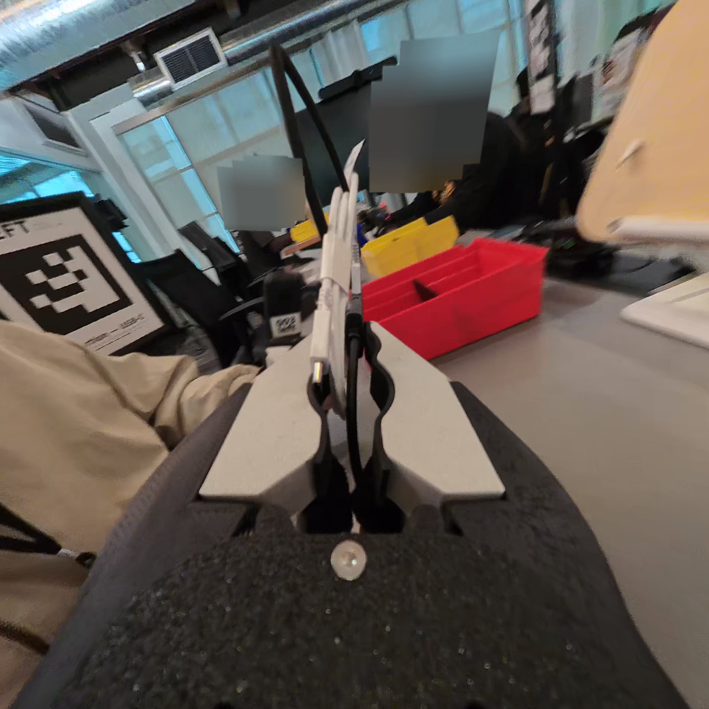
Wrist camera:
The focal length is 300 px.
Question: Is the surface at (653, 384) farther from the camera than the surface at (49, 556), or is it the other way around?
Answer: surface at (653, 384)

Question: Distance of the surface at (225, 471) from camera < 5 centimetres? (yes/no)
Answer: no

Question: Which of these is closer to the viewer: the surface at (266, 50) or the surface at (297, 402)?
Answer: surface at (297, 402)

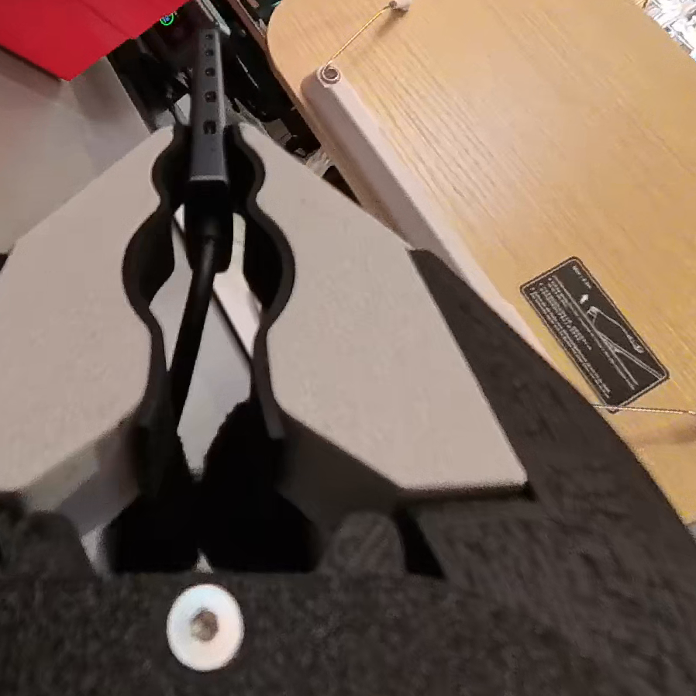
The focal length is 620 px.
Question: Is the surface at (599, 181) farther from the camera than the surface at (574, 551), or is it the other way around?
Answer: surface at (599, 181)

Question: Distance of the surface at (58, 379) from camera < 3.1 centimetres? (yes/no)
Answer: no

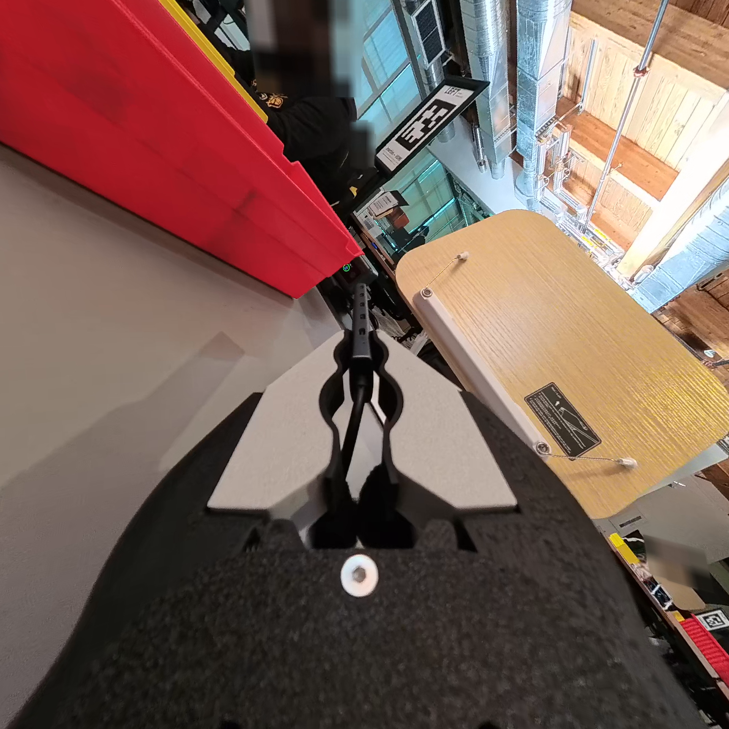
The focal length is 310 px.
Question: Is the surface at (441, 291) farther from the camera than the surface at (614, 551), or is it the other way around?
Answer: surface at (614, 551)

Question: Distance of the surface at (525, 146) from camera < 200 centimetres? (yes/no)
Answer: no

